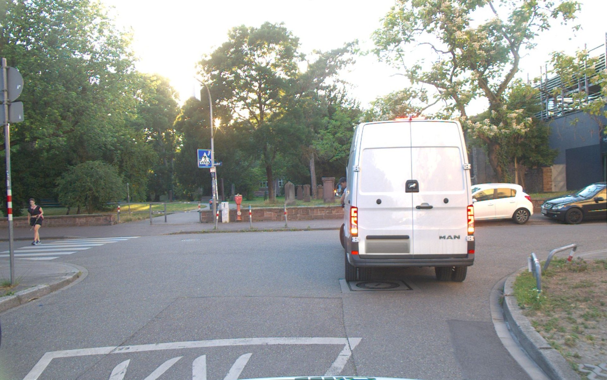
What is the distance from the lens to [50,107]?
2738 centimetres

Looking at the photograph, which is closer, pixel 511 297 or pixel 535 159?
pixel 511 297

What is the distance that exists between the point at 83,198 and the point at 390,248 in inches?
881

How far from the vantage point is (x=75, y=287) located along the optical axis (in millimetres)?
9345

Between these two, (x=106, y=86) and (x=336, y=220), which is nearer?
(x=336, y=220)

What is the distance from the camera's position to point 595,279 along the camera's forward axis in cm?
774

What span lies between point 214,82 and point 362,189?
33.3 meters

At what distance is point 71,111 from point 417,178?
96.3ft

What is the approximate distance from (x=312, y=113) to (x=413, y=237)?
3966 cm

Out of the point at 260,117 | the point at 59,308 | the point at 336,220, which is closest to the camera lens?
the point at 59,308

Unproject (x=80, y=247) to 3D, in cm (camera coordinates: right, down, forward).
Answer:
(-776, 195, 1736)

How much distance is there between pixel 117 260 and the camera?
13166 millimetres

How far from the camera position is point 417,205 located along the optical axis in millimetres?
7686

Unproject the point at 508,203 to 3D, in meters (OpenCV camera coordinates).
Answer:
(7.81, 0.60, 19.93)

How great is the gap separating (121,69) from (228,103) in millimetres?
11128

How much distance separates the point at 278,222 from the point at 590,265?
15861mm

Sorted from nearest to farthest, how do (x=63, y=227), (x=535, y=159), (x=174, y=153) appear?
(x=63, y=227) < (x=535, y=159) < (x=174, y=153)

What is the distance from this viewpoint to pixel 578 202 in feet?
64.4

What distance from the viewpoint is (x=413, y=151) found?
25.4ft

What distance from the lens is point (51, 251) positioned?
16.4 m

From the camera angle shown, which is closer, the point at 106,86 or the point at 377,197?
the point at 377,197

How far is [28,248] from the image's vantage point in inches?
699

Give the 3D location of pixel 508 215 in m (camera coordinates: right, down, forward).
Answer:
(7.84, 1.07, 20.02)
